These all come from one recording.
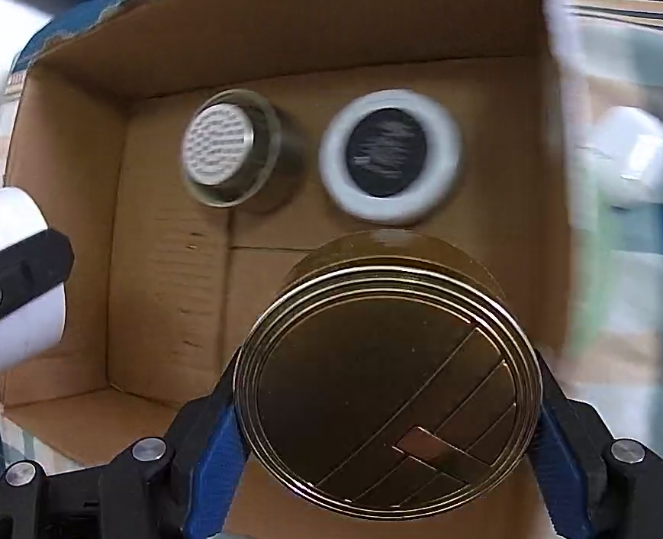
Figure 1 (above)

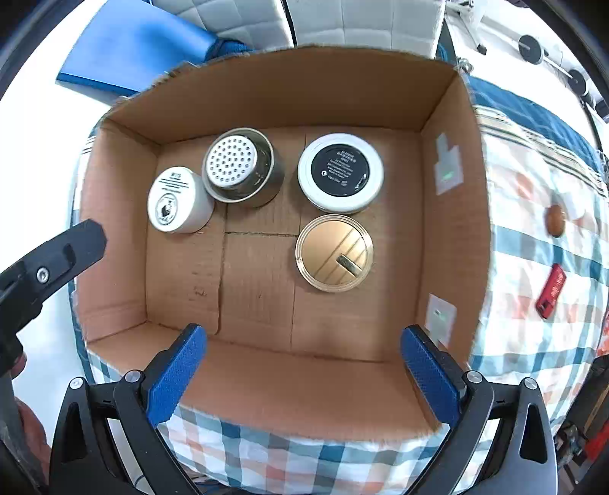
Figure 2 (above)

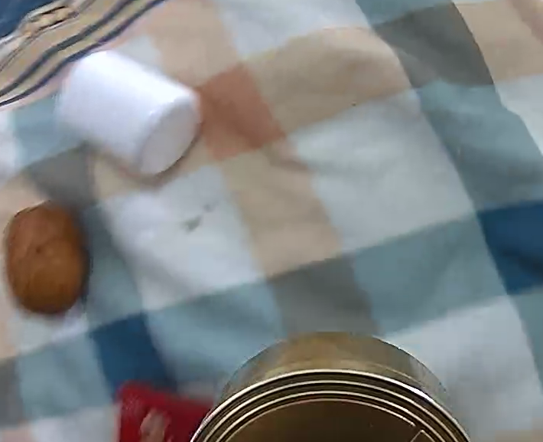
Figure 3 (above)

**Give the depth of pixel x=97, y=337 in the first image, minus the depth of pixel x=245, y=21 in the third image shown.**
196 millimeters

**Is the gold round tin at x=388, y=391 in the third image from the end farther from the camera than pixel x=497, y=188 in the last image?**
no

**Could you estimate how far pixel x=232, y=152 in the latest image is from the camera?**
roughly 158 millimeters

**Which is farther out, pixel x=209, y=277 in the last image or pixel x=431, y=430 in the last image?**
pixel x=209, y=277 in the last image

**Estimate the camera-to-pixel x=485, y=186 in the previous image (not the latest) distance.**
roughly 100 millimeters

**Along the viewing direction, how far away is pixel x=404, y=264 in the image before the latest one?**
roughly 208 millimeters

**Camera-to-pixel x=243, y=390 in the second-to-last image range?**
roughly 159 millimeters

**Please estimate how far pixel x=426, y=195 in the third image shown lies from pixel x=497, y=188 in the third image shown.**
roughly 22 millimeters

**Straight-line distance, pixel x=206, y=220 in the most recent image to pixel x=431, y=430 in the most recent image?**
roughly 103 millimeters

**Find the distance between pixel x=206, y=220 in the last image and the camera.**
roughly 159 millimeters

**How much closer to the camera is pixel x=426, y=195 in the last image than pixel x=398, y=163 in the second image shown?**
65 millimeters

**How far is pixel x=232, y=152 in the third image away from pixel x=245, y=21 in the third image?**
roughly 48 millimeters

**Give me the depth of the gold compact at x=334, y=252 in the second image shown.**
roughly 189 millimeters

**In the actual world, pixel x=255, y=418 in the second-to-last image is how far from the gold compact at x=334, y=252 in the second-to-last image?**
roughly 140 millimeters

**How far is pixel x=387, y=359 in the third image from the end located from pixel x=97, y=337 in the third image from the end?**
roughly 333 millimeters

